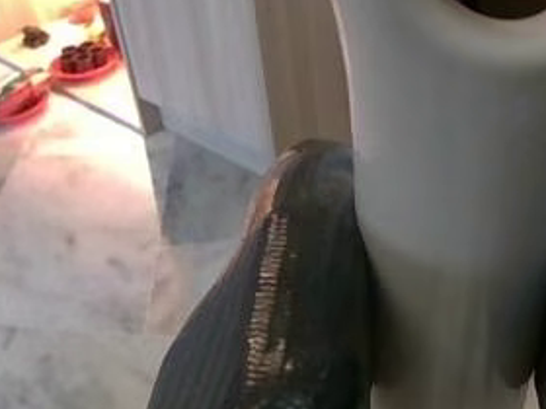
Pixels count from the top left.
Operator: The broom handle located at <480, 172> nearer to the lens than point <272, 115>?
Robot: yep
Operator: Figure out whether point <355, 238> or point <14, 378> is nearer the camera.
Robot: point <355, 238>
Operator: Work out how far point <170, 281> is from the camera's viewpoint. [cm] Digits only.
Robot: 130.0
Operator: How far is point <344, 260> from where the picture was taken? [cm] Digits only.
Robot: 7.4
Operator: What's the camera depth reading for point <422, 49>? [cm] Digits only.
Robot: 5.8
Operator: What distance is there between the broom handle located at <480, 172> and point <422, 49>? [cm] Digits only.
Robot: 1.2
Operator: What's the camera depth reading for point <478, 203>? [cm] Digits only.
Robot: 6.6
